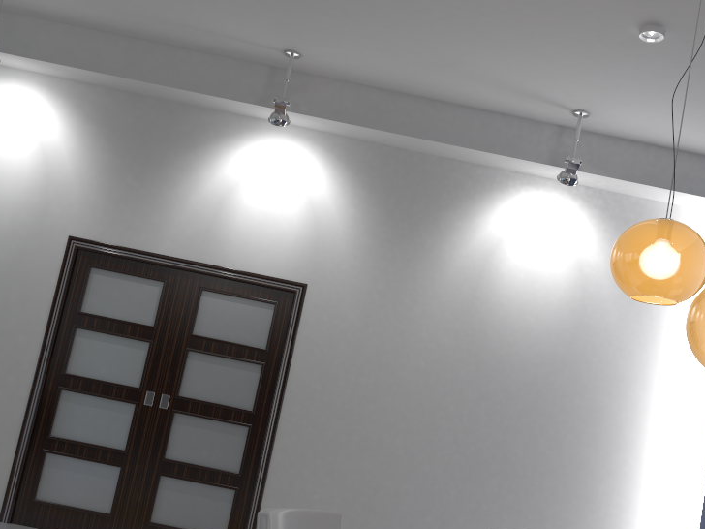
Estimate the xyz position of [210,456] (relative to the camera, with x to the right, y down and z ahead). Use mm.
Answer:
(-1009, 1367, 6063)

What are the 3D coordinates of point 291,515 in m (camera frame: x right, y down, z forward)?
(-0.24, 1.00, 3.38)

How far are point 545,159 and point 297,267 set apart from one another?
194 centimetres

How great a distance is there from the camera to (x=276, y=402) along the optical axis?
20.0ft

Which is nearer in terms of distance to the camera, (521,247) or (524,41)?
(524,41)

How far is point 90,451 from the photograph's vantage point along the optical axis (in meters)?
6.03

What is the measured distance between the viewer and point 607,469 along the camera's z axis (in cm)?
608

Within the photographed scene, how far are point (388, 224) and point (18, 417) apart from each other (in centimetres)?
297

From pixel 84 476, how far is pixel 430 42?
3.77m

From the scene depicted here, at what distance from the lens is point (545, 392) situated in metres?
6.16

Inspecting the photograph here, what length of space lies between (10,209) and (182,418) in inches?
77.4

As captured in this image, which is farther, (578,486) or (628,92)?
(578,486)

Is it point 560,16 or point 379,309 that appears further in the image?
point 379,309

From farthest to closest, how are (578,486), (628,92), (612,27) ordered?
(578,486) → (628,92) → (612,27)

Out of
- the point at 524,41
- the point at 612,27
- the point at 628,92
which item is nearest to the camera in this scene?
the point at 612,27

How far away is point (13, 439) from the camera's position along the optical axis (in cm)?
601

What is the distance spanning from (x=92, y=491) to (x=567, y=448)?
11.1 feet

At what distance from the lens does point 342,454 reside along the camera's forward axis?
238 inches

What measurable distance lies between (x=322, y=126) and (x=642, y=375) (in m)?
2.95

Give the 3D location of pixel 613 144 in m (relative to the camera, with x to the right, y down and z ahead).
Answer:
(1.87, -0.85, 6.16)

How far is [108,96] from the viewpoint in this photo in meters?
6.43

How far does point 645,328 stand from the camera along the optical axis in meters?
6.26

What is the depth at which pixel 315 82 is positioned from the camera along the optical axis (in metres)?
6.18
